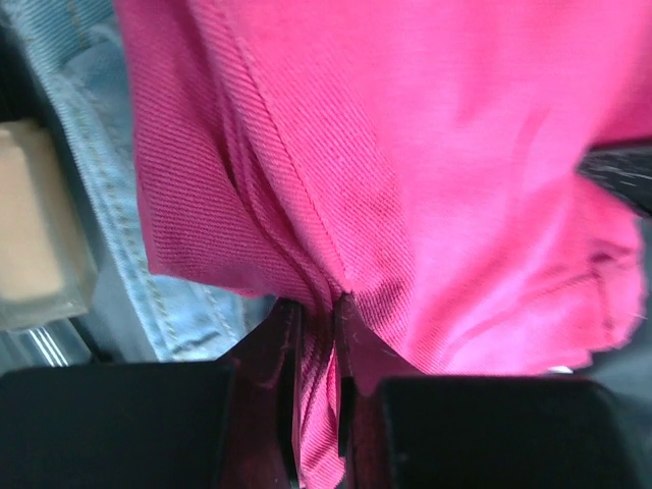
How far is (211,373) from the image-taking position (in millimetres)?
39

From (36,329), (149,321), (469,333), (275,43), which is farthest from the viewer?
(469,333)

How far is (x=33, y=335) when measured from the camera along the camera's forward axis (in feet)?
0.501

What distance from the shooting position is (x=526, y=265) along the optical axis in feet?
0.657

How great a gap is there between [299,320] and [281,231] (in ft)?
0.098

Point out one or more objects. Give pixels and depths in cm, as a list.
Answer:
- pink garment (408,153): 16.7 cm

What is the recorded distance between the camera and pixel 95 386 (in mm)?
32

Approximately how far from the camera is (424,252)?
17.4cm

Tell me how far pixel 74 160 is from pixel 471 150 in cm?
16.4

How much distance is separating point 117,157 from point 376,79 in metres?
0.102

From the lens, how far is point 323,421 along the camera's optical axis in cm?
15.7

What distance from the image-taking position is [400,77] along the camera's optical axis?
0.510ft

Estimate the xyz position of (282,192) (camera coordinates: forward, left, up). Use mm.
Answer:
(125, 14, 18)

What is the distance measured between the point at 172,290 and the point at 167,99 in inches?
3.38

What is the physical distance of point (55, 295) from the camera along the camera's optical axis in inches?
5.72

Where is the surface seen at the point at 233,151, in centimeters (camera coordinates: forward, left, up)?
(12.7, 3.0, 3.1)

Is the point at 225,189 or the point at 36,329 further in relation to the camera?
the point at 36,329

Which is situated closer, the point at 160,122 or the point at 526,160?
the point at 160,122
